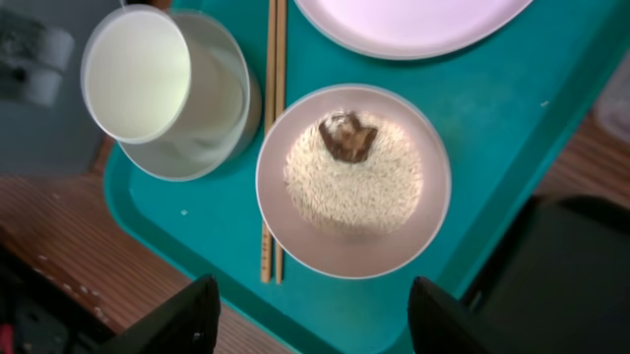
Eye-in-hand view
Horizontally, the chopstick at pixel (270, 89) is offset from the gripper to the left.
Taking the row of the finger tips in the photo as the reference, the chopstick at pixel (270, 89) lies above it.
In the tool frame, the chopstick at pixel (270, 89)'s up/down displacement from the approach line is 29 mm up.
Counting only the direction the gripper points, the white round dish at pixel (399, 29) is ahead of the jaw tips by 175 mm.
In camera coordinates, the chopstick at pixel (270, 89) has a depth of 248 mm.
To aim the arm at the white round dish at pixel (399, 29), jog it 60 mm right and 71 mm up.
